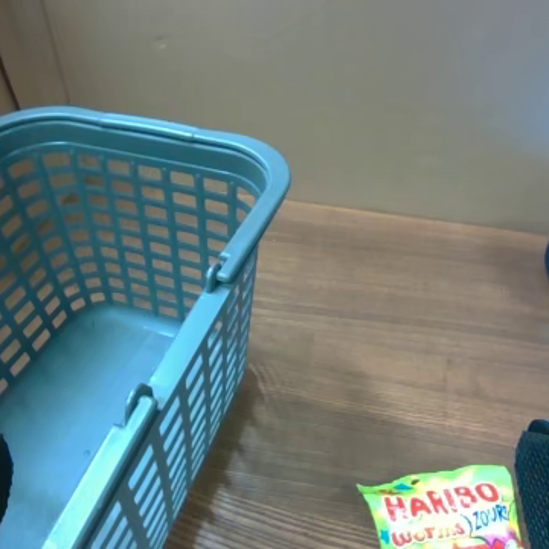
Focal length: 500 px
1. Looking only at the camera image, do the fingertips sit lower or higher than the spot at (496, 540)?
Higher
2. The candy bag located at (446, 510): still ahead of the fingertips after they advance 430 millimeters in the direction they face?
No
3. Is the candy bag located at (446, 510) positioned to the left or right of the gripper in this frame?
Right
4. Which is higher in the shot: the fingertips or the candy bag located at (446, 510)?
The fingertips
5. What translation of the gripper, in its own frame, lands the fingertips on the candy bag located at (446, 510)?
Right 159 millimeters; down 306 millimeters; forward 229 millimeters
